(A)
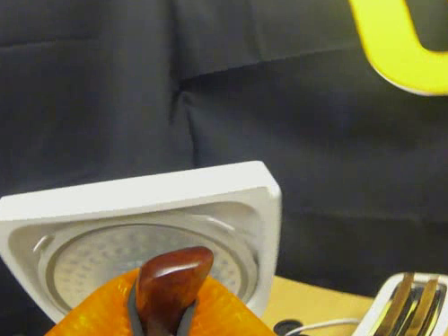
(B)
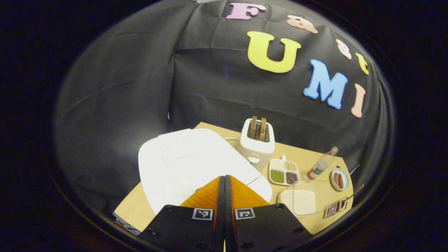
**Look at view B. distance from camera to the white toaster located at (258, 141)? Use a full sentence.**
Seen from the camera, the white toaster located at (258, 141) lies at a depth of 40.3 cm.

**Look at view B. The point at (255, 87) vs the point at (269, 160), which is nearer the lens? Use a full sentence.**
The point at (255, 87) and the point at (269, 160) differ in depth, and the closer of them is the point at (269, 160).

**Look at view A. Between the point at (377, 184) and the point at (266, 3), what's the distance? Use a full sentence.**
The vector from the point at (377, 184) to the point at (266, 3) has a length of 44.9 cm.

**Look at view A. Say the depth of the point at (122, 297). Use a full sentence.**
Relative to the camera, the point at (122, 297) sits at a depth of 10.8 cm.

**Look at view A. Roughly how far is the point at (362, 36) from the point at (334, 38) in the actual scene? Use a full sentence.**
The actual distance between the point at (362, 36) and the point at (334, 38) is close to 5.7 cm.

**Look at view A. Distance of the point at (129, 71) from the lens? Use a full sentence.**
The z-distance from the camera to the point at (129, 71) is 61.7 cm.

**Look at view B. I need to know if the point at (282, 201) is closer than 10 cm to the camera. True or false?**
false

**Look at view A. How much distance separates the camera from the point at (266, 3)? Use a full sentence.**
From where the picture was taken, the point at (266, 3) is about 49.5 cm away.

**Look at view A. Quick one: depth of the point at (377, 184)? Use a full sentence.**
From the look of it, the point at (377, 184) is 49.7 cm from the camera.

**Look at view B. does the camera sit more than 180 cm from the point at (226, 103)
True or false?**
false

